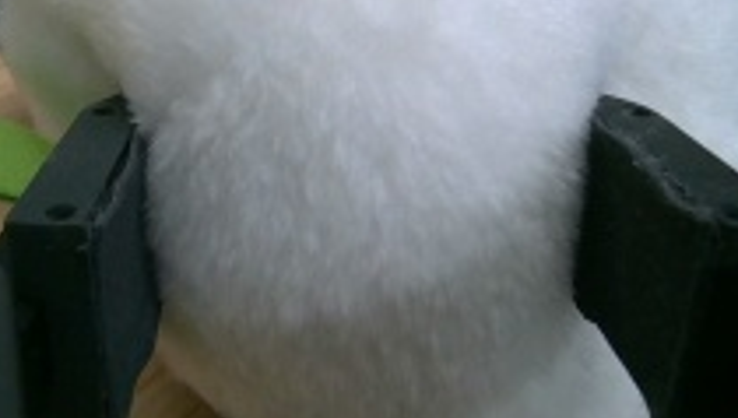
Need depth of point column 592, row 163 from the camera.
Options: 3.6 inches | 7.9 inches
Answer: 3.6 inches
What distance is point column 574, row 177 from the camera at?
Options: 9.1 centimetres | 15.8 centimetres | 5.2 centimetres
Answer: 9.1 centimetres
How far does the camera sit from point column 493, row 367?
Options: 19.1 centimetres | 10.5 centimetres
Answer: 10.5 centimetres
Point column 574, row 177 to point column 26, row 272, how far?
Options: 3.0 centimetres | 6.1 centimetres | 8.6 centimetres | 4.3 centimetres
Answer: 6.1 centimetres
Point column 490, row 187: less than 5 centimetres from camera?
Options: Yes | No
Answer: No
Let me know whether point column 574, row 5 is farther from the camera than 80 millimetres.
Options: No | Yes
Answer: Yes
